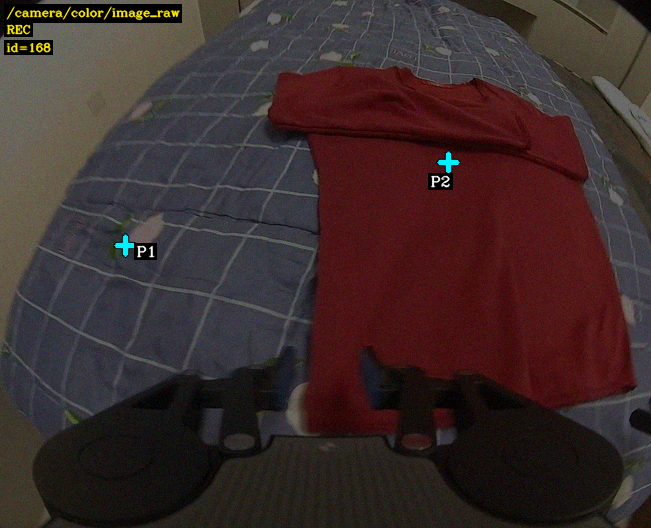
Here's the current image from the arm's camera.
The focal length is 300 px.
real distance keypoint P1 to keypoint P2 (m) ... 0.370
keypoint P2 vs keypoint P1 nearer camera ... keypoint P1
